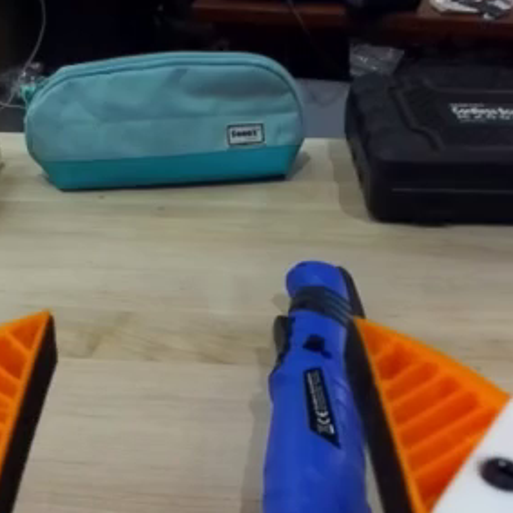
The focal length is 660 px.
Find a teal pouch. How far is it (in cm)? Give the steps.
Position in the image: (169, 116)
Edge pixels: (25, 127), (302, 110)
Size in the image = sqrt((302 - 25)^2 + (127 - 110)^2) = 278 px
Physical size ≈ 23.4 cm
Depth = focal length * physical size / size in the image = 660 * 23.4 / 278 = 55.6 cm
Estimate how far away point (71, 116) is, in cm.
54.7
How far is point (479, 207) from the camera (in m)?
0.509
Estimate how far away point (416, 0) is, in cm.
130.7
